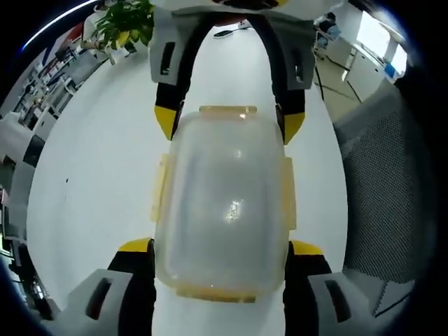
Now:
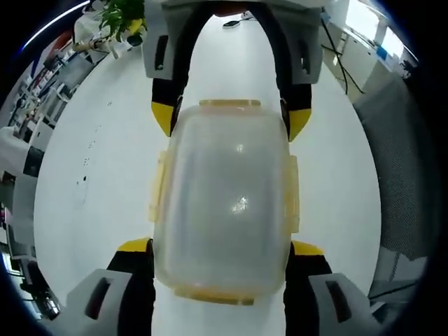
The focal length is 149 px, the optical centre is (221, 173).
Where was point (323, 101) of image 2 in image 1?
hidden
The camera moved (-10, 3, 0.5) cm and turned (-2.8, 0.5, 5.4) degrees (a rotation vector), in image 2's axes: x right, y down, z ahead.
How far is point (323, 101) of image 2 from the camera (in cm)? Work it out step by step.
Match in image 1: hidden, so can't triangulate
Estimated depth ≈ 21.8 cm
